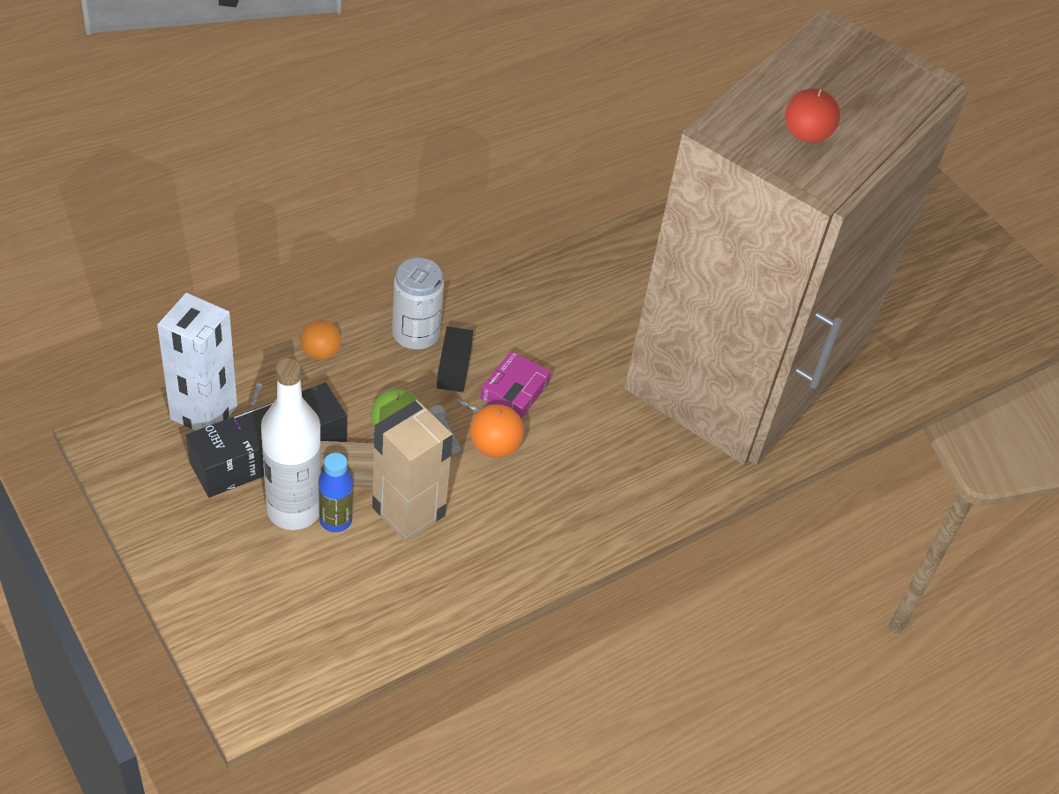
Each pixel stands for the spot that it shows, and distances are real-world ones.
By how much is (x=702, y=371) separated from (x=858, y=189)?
396mm

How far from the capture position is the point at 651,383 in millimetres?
2260

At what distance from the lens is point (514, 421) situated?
216.5 centimetres

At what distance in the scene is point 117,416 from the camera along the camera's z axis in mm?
2184

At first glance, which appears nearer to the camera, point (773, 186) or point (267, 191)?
point (773, 186)

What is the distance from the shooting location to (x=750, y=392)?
2131 millimetres

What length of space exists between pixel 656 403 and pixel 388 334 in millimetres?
423

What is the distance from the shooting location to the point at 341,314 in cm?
324.3

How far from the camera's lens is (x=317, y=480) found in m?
2.038

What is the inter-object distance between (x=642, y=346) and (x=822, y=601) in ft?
2.985

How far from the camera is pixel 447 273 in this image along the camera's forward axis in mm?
3350

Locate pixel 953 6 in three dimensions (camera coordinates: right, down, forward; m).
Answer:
(1.165, -1.073, 4.172)

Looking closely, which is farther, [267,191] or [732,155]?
[267,191]

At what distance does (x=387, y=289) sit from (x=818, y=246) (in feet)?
5.131

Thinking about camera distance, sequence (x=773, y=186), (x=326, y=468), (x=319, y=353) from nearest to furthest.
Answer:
(x=773, y=186)
(x=326, y=468)
(x=319, y=353)

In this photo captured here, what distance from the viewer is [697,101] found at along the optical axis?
12.497 ft

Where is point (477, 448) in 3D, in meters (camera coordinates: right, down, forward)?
(-0.074, 0.074, 2.177)
